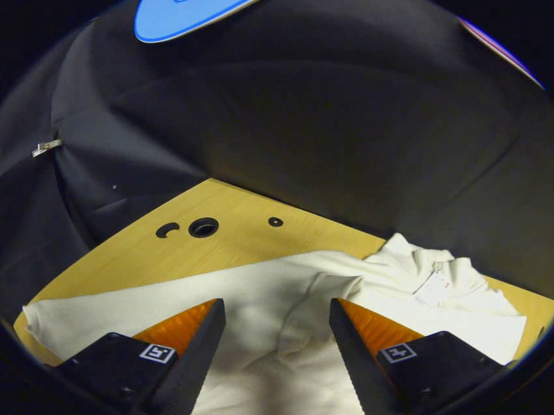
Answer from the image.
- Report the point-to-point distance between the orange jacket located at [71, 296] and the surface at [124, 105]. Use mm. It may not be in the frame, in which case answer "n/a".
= n/a
- Locate the wooden counter and estimate the distance from the camera (mm). It may not be in the frame, in which case answer "n/a".
= [219, 249], 296 millimetres
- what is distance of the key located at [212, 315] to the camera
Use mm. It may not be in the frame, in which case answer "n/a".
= n/a
